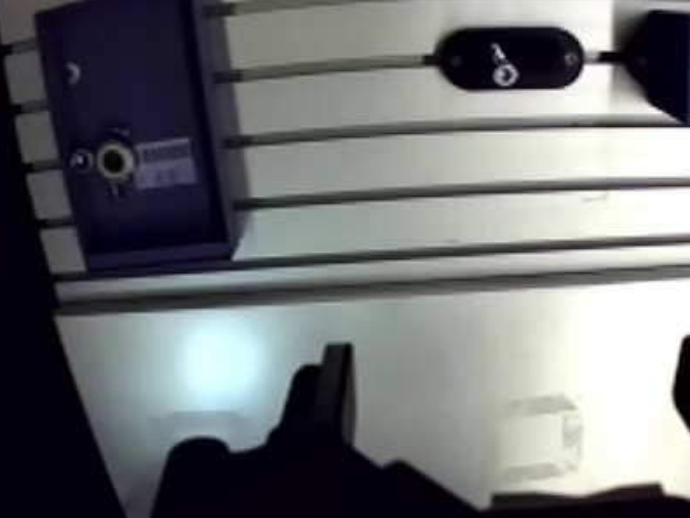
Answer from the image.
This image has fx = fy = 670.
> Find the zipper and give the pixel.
I can't spot any zipper.
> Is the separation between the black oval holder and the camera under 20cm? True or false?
False.
